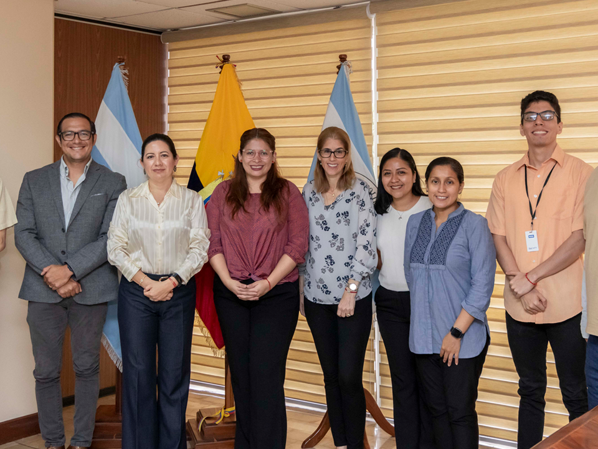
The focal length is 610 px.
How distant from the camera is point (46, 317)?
3.18m

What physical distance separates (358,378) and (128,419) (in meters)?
1.17

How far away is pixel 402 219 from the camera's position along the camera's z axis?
2.88m

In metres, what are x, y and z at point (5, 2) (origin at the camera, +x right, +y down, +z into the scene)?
(-1.76, -1.32, 3.61)

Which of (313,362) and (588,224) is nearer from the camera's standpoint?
(588,224)

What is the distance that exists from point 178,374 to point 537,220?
1867 millimetres

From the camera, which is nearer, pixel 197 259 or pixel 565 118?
pixel 197 259

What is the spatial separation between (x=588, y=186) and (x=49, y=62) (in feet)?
10.5

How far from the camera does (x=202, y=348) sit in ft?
16.0

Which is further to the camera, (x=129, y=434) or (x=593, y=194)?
(x=129, y=434)

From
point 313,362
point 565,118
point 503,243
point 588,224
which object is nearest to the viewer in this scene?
point 588,224

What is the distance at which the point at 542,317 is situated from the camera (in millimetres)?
2647

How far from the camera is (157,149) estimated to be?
3000 millimetres

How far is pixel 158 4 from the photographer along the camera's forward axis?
4099 mm

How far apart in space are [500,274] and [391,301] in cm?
120

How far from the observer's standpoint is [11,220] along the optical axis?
3.21 m

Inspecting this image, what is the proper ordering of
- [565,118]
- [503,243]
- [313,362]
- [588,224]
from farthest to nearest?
[313,362] → [565,118] → [503,243] → [588,224]

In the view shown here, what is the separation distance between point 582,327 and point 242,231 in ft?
5.01

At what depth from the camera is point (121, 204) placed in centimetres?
303

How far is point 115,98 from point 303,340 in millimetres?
2121

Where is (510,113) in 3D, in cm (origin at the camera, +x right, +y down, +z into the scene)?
(127, -67, 367)

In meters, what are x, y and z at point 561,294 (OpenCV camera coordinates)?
(1.13, 0.30, 2.62)

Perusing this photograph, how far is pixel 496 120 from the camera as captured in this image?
3703mm
